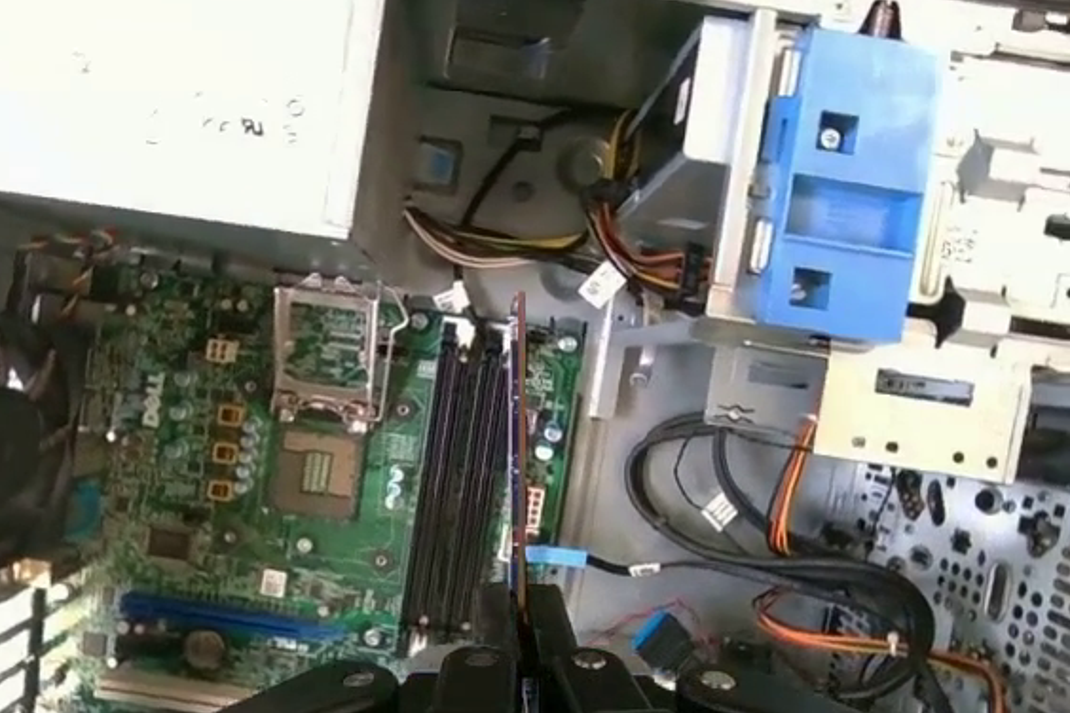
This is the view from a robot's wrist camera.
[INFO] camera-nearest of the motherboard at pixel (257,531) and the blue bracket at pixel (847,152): The blue bracket.
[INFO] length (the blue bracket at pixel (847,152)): 8.1 cm.
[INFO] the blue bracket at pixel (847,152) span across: 4.3 cm.
